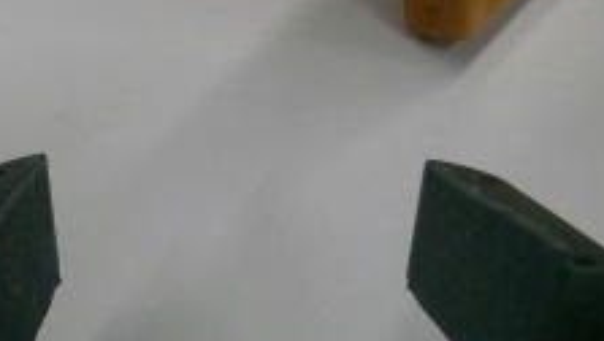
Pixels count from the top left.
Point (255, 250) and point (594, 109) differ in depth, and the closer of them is point (255, 250).
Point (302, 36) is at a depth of 0.194 m.
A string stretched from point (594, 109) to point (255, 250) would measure 0.117 m.
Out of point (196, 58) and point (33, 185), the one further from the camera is point (196, 58).
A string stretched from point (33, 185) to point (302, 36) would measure 0.121 m.
